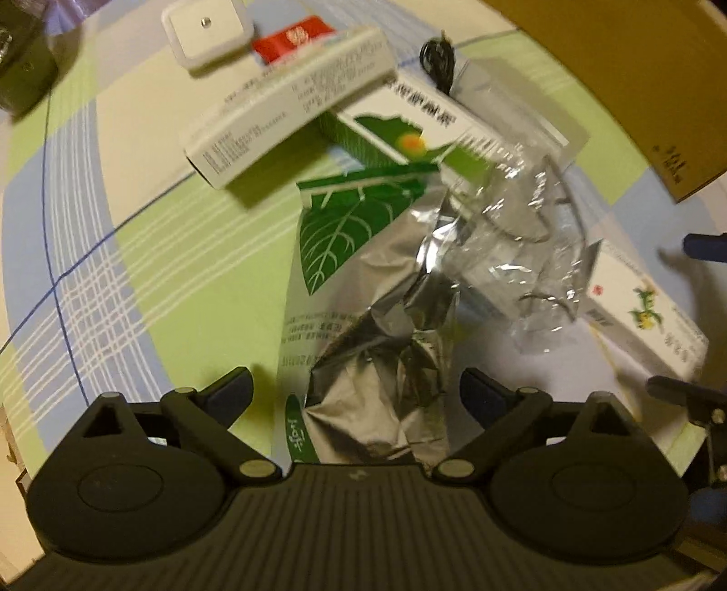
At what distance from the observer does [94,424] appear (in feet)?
0.216

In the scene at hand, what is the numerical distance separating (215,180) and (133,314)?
9.8 centimetres

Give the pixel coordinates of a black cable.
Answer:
(439,57)

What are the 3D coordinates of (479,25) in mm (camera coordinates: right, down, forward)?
(110, -239, 222)

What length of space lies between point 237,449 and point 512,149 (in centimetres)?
18.2

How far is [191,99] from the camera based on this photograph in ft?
0.668

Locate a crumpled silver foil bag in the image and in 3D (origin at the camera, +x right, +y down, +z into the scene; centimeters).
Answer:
[377, 364], at (0.7, 2.6, 11.7)

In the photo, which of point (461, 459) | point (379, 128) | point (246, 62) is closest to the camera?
point (461, 459)

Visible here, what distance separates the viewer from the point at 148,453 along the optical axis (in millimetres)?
56

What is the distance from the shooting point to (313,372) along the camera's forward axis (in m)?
0.113

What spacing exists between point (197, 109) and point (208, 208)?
0.088 metres

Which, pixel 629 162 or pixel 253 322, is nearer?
pixel 253 322

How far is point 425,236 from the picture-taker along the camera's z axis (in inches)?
4.96

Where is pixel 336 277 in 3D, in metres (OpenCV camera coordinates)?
(-0.008, -0.005, 0.124)

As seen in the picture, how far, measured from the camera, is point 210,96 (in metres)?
0.204

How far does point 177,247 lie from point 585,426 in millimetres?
208

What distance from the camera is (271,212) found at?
0.183 metres

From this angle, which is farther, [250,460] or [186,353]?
[186,353]

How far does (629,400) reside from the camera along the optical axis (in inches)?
6.15
